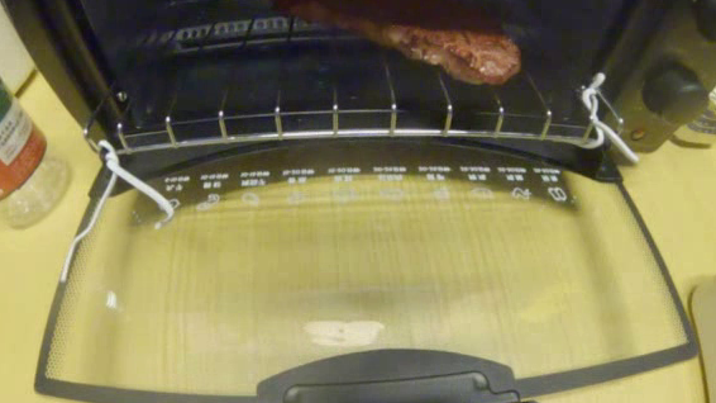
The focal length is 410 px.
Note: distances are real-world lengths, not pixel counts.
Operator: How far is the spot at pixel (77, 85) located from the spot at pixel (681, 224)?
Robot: 35.7 centimetres
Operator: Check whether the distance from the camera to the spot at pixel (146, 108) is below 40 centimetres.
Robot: Yes
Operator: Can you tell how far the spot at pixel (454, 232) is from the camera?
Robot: 19.5 centimetres
